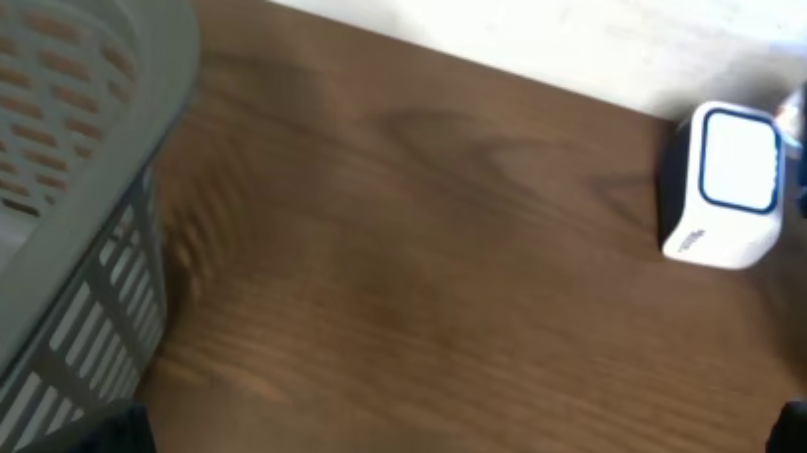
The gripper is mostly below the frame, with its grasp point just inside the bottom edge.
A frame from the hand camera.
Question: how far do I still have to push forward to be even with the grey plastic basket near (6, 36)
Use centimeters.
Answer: 24.6 centimeters.

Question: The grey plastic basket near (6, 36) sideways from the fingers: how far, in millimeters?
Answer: 219 millimeters to the left.

